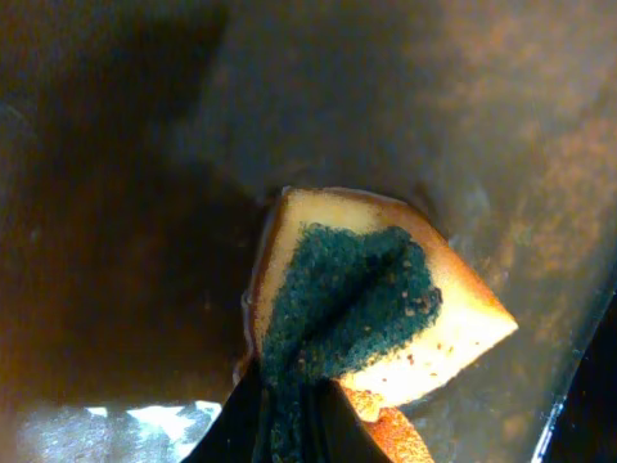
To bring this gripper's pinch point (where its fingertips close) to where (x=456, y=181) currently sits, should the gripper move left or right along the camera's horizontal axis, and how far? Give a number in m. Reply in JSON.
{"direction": "right", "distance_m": 0.041}

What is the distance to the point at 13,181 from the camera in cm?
7.2

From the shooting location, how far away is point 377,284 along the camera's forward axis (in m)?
0.082

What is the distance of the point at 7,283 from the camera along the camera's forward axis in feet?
0.252

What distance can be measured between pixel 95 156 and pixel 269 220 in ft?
0.117

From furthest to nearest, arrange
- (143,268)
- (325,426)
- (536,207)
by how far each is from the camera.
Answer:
(536,207) → (143,268) → (325,426)

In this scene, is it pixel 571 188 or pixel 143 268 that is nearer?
pixel 143 268

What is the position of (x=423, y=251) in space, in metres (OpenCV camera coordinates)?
(0.023, 0.004, 0.084)

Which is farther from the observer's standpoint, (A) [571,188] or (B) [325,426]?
(A) [571,188]

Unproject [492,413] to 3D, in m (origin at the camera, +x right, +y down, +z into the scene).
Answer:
(0.056, 0.056, 0.130)

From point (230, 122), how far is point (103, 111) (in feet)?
0.076

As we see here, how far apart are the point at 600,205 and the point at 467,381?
6.1 centimetres

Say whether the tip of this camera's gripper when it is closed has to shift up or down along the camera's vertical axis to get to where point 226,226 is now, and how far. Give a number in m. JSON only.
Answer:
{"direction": "up", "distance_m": 0.035}

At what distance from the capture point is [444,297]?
0.278 feet

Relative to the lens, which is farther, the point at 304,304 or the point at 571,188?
the point at 571,188

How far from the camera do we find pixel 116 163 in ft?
0.252

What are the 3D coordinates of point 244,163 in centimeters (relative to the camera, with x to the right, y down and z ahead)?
(-1.3, -1.4, 8.4)

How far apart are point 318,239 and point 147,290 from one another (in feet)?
0.124

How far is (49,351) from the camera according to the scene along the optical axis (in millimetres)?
83

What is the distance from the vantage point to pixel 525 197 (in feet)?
0.356

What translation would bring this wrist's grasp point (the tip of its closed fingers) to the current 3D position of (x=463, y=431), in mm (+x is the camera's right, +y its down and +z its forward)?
(53, 27, 33)

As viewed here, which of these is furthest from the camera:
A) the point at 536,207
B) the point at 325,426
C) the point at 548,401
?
the point at 548,401

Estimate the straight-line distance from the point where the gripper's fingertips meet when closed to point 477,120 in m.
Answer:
0.074

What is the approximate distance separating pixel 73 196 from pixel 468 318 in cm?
8.3

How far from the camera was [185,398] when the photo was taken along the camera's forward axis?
95mm

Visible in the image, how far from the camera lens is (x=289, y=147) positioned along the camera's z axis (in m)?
0.086

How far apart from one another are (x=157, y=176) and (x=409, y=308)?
0.055 metres
